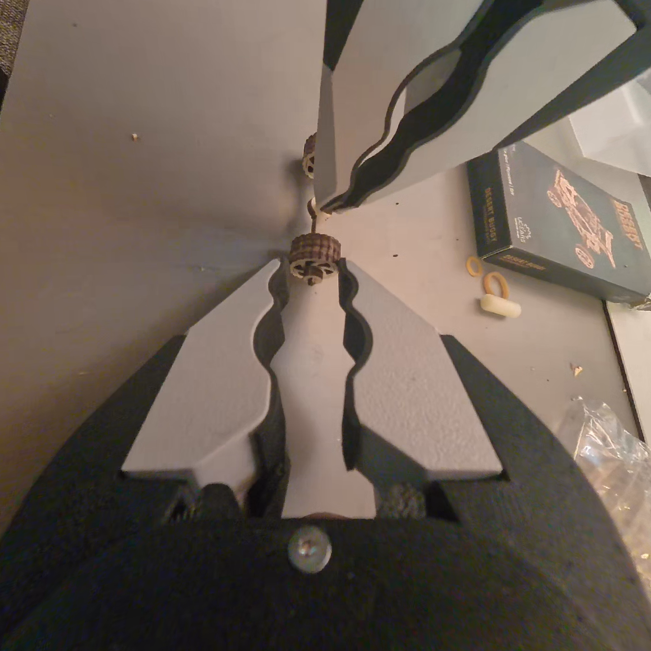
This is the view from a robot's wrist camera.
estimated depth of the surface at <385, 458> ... 7 centimeters
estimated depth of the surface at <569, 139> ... 36 centimeters
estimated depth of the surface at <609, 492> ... 23 centimeters
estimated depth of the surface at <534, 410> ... 23 centimeters
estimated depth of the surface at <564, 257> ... 24 centimeters
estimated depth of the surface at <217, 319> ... 10 centimeters
